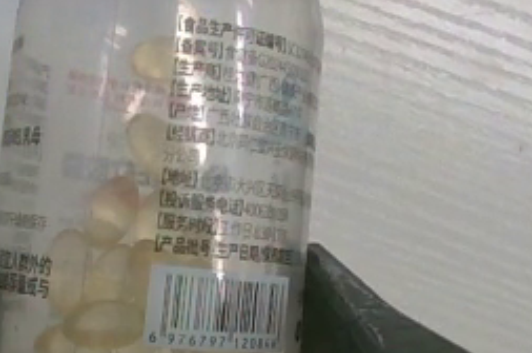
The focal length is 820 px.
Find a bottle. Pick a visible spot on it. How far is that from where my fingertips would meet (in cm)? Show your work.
Where the fingertips would meet: pixel (148, 264), depth ≈ 14.9 cm
Bottle: pixel (158, 127), depth ≈ 11.6 cm
Forward = object depth − fingertip depth = 11.6 − 14.9 = -3.3 cm
Right of the fingertips ≈ 0.2 cm
Down from the fingertips ≈ -2.3 cm
Distance = √(forward² + right² + down²) = √((-3.3)² + 0.2² + (-2.3)²) = 4.0 cm
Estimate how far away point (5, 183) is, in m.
0.127
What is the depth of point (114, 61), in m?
0.119
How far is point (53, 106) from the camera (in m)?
0.121
